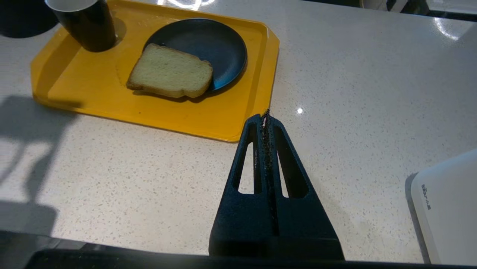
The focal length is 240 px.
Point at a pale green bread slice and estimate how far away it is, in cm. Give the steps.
Position in the image: (171, 74)
Edges: (135, 64), (209, 84)
Apparent size = √((209 − 135)² + (84 − 64)²) = 77 px
Physical size ≈ 13.8 cm
Distance = focal length × physical size ÷ apparent size = 240 × 13.8 ÷ 77 = 43.0 cm
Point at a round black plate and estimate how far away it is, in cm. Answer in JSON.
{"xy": [202, 37], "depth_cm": 50.1}
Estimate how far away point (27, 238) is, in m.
0.321
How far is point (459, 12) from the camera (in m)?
0.595
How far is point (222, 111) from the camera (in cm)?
42.3
